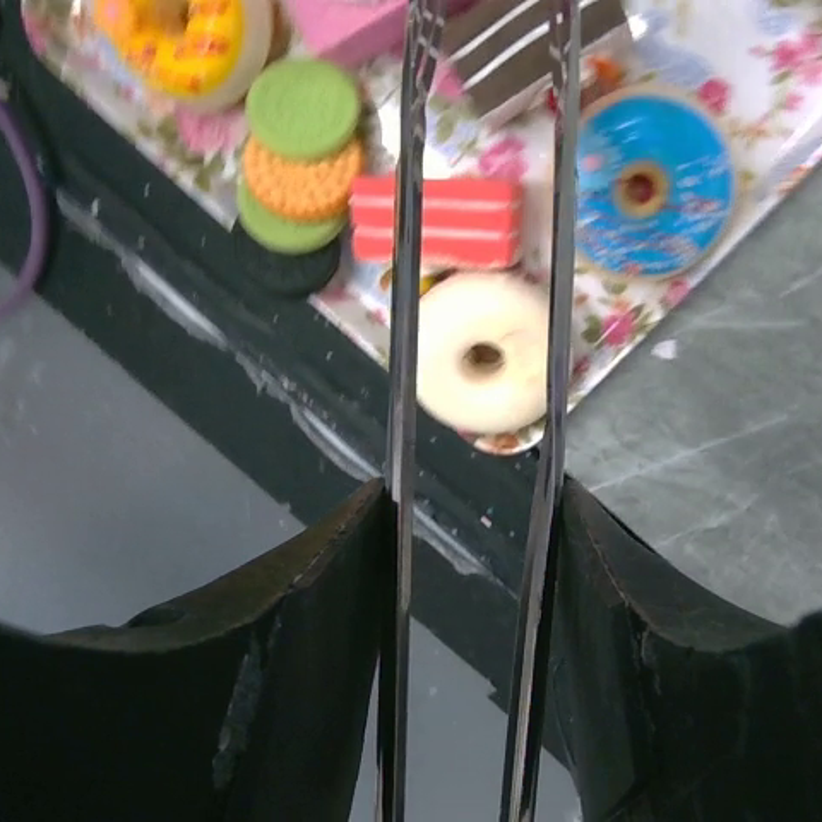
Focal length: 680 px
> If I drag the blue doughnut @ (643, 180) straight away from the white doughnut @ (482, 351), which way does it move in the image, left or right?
right
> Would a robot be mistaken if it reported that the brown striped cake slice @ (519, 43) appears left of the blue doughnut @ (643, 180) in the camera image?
no
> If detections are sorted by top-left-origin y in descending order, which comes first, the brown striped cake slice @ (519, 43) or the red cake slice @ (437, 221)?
the red cake slice
